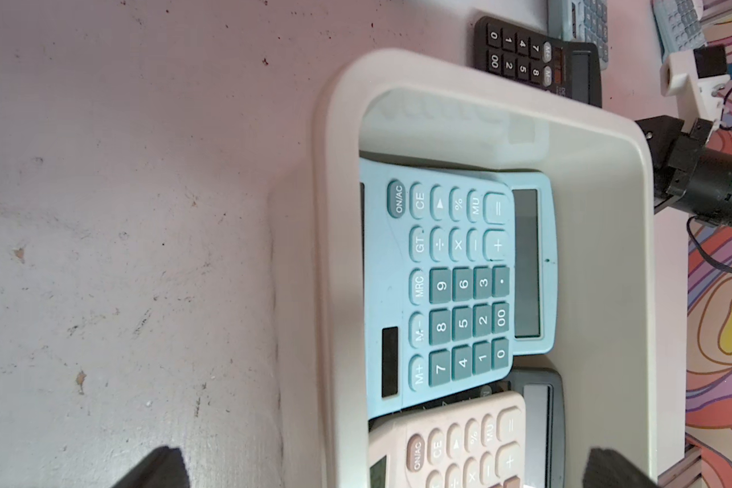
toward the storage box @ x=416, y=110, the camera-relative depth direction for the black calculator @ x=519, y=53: closer
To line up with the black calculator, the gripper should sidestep right.
